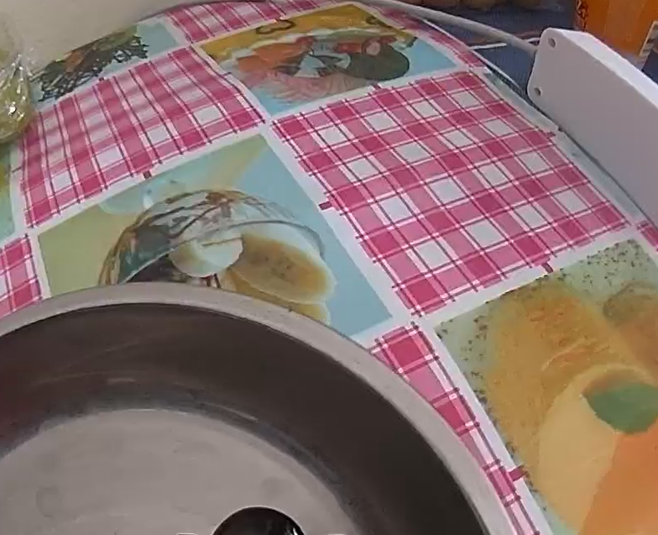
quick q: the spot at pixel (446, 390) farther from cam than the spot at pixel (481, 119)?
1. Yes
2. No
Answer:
2
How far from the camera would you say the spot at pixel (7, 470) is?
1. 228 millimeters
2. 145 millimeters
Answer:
2
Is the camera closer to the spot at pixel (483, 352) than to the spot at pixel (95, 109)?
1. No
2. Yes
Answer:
2
